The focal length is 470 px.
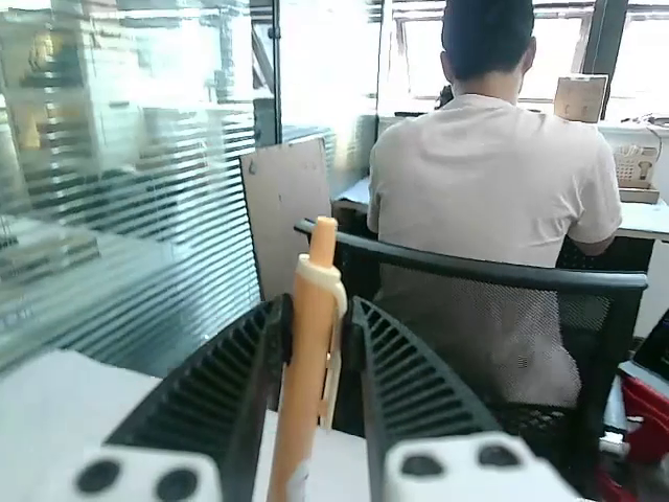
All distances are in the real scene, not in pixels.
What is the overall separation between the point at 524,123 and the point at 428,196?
21.4 cm

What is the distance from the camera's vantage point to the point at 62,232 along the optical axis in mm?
851

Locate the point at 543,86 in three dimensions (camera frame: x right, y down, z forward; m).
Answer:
(0.902, -0.752, 2.157)

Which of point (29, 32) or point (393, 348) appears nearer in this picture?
point (393, 348)

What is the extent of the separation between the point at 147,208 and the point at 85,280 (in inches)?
7.90

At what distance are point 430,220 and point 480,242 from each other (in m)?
0.10

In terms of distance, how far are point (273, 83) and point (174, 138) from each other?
43.5cm

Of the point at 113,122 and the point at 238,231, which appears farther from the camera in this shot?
the point at 238,231

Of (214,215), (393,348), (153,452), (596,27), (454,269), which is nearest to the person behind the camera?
(153,452)

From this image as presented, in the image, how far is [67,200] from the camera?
0.85 meters

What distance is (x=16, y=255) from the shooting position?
78.2 centimetres

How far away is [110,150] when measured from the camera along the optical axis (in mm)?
921

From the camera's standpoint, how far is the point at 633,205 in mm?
1833

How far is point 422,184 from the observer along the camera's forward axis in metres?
0.91

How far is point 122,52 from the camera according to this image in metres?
0.92

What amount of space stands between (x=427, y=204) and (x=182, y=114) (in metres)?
0.60

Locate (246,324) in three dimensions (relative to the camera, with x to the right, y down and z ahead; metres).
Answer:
(-0.025, 0.019, 0.120)

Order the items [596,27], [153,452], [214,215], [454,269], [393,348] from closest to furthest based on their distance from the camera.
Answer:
1. [153,452]
2. [393,348]
3. [454,269]
4. [214,215]
5. [596,27]

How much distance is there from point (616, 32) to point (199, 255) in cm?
196.5

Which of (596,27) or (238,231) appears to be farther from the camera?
(596,27)

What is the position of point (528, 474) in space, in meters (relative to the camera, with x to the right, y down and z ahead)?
(0.030, 0.036, 0.076)

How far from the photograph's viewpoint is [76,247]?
0.88m

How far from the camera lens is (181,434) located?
85 mm
